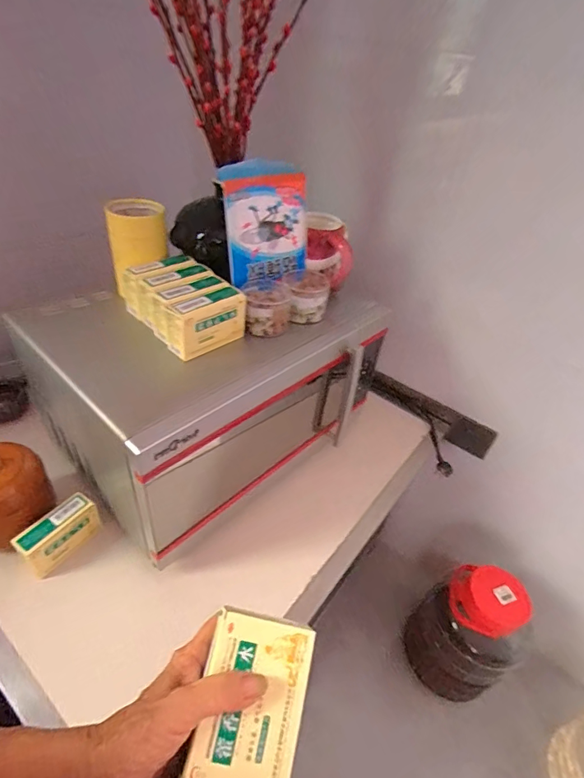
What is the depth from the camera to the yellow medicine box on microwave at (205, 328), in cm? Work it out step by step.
Opposite edges: (164, 341), (245, 312)
Actual span across the line of sight ≈ 12.0 cm
Span in the image = sqrt((245 - 164)^2 + (341 - 312)^2) = 86 px
Focal length ≈ 420 px
Depth = focal length * actual span / span in the image = 420 * 12.0 / 86 = 58.6 cm
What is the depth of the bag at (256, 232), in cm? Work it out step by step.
Opposite edges: (260, 159), (260, 287)
Actual span across the line of sight ≈ 19.7 cm
Span in the image = 287 - 159 = 128 px
Depth = focal length * actual span / span in the image = 420 * 19.7 / 128 = 64.6 cm
